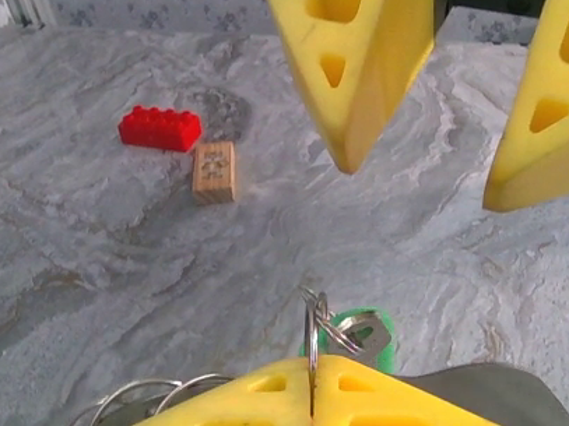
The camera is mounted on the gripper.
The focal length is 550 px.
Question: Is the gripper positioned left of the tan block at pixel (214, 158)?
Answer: no

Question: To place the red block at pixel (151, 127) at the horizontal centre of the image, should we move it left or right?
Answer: right

